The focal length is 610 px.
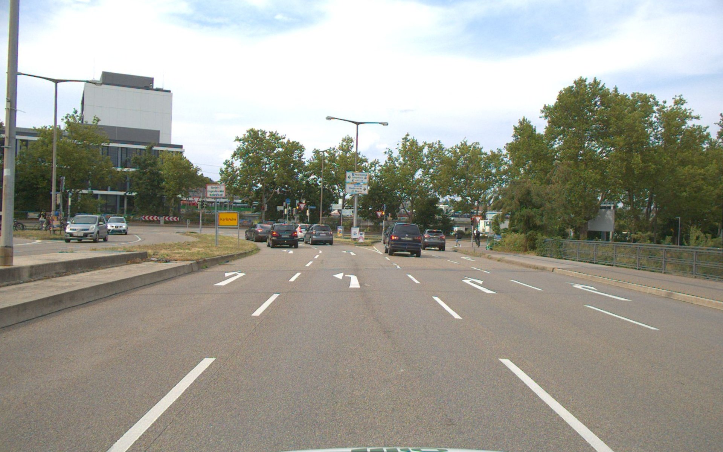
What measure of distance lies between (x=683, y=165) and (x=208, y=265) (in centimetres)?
7108

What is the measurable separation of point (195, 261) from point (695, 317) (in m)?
13.6

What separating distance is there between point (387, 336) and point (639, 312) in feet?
20.7

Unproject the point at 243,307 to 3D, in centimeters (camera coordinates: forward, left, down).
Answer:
(1049, 215, 140)

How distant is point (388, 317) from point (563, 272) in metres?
15.5

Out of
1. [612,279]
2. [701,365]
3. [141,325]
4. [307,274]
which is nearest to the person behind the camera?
[701,365]

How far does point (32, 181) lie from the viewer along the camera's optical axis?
69690 millimetres

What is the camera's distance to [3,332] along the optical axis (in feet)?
26.3

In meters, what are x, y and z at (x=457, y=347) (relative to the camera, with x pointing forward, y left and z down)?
(7.52, -1.12, 1.47)

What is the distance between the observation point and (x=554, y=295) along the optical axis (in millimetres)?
14450

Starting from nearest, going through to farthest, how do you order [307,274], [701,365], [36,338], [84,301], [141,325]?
[701,365], [36,338], [141,325], [84,301], [307,274]

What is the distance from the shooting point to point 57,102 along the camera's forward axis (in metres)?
40.2

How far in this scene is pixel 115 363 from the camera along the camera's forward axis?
247 inches

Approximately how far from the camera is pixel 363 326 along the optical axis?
8.96 meters

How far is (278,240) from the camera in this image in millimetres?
38976

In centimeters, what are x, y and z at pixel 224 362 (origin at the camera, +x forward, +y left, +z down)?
(645, 151, 141)

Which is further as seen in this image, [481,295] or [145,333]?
[481,295]

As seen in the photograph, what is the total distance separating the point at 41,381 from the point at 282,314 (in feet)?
14.7

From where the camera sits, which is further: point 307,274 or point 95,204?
point 95,204

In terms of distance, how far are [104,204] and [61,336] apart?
250 feet

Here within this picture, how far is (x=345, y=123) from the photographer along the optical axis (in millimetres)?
51322

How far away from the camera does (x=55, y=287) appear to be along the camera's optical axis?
10690 millimetres

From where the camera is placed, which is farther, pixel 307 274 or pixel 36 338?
pixel 307 274
